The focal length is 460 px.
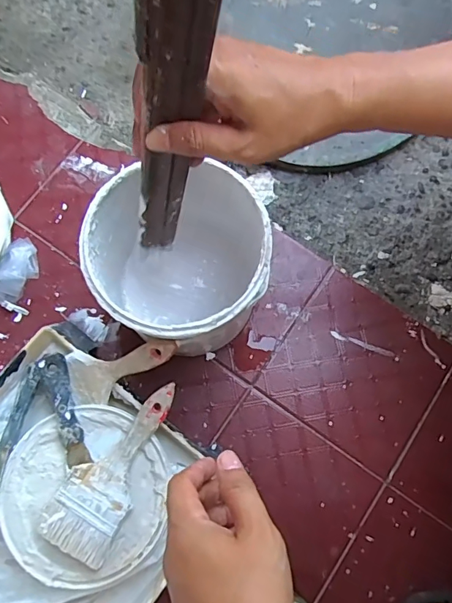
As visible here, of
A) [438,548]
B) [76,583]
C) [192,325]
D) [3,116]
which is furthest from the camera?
[3,116]

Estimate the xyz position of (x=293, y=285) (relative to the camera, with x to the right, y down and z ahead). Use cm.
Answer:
(9.2, -2.2, 63.0)

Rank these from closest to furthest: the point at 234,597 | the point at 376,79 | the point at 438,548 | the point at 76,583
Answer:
the point at 234,597, the point at 376,79, the point at 76,583, the point at 438,548

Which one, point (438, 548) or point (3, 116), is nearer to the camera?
point (438, 548)

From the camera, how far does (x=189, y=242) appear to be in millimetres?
616

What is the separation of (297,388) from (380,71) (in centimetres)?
39.6

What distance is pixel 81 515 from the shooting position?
0.473 metres

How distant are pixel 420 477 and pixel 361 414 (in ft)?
0.340

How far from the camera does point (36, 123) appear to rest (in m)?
0.701

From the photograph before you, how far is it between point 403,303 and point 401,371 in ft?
0.356

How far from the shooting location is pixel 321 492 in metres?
0.569

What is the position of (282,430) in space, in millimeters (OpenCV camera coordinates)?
(71, 163, 583)

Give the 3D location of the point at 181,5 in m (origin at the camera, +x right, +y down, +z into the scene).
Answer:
(-0.021, -0.141, 0.221)

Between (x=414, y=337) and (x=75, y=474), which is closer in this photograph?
(x=75, y=474)

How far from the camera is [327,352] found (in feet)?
1.996

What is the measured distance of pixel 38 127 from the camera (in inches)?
27.52

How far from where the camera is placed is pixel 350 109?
0.293m

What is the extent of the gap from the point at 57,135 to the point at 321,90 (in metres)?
0.528

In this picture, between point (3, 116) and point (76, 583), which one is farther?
point (3, 116)

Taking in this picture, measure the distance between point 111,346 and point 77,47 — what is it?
53.8 centimetres

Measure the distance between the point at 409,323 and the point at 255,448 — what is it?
0.858ft

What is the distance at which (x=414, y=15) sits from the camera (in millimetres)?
752

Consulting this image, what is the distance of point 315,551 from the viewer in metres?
0.549
